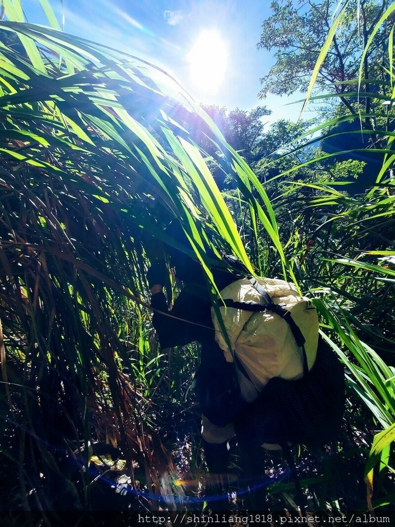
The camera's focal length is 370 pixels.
### distance camera the black glove at <159, 277>
Give it in feet.
4.4 ft

### Would a ruler show the hiker at <256, 367> as wider than 3 ft? Yes or no?
No

### Estimate the distance between the camera and the hiker at <256, 367>. Give it in feet.
4.0 ft

### If I drew a straight line from the black webbing strap at <274, 310> to the hiker at <256, 367>, how long would it be? Give it in feet.
0.7 ft

